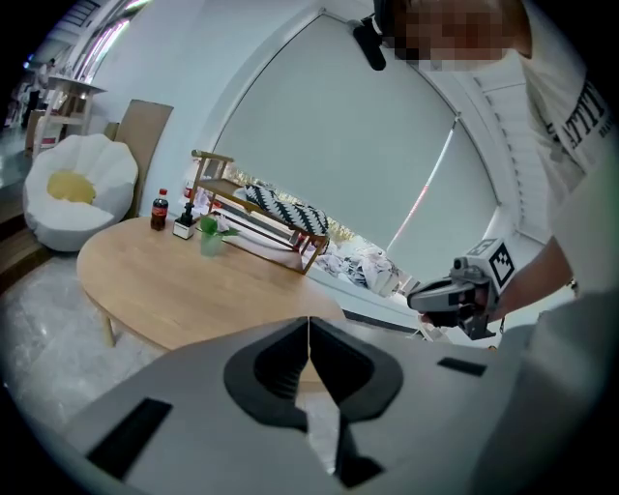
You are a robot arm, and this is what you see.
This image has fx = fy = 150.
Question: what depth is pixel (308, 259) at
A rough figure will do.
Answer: 44 inches.

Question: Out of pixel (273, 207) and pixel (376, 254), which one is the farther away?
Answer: Pixel (376, 254).

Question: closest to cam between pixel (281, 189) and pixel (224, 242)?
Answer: Pixel (224, 242).

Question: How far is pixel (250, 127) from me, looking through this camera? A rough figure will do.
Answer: 33 inches.

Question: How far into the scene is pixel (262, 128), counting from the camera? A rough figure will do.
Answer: 33 inches.

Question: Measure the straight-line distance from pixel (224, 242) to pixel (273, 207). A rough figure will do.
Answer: 11 inches.

